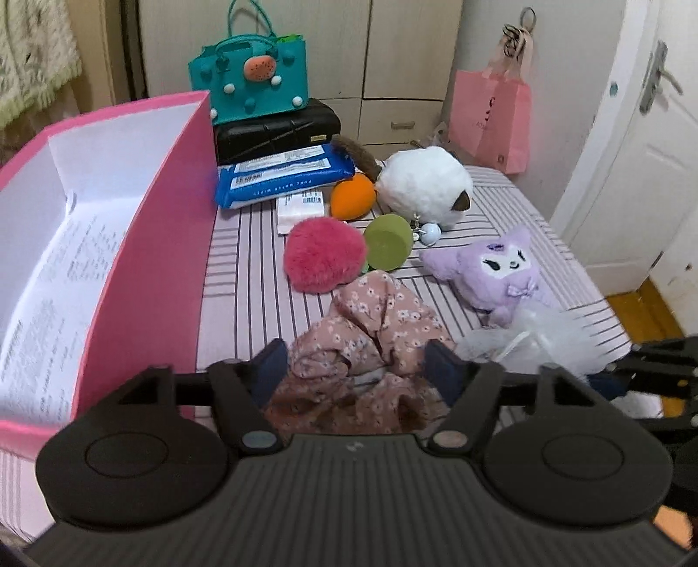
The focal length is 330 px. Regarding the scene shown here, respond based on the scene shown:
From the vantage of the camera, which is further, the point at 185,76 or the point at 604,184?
the point at 185,76

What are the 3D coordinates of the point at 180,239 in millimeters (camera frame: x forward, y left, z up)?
(172, 100, 17)

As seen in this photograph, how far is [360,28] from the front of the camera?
803 millimetres

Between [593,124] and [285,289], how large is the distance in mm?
746

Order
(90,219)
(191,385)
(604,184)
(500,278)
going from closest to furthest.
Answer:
(191,385)
(500,278)
(90,219)
(604,184)

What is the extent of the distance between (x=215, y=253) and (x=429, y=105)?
3.647 feet

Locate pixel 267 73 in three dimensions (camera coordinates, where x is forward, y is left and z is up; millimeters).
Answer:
(659, 201, 467)

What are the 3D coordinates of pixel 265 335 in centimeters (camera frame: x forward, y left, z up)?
(20.2, 5.5, -4.2)

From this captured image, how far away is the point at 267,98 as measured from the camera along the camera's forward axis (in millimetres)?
726

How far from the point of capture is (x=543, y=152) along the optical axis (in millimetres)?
701

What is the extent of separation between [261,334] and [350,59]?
0.98 metres

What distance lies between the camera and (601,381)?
0.444ft

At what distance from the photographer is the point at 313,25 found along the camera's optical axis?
2.487 feet

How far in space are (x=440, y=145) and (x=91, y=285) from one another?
1.14 meters

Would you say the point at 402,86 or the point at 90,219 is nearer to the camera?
the point at 90,219

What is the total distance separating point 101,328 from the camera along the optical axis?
3.11 inches

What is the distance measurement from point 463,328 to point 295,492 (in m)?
0.20

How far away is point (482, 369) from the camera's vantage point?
0.10 metres

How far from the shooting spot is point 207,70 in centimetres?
60.7

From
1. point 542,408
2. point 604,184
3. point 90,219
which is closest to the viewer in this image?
point 542,408

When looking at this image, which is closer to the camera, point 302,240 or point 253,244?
point 302,240

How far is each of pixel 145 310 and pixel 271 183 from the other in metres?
0.17

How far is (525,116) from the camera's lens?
0.69 meters
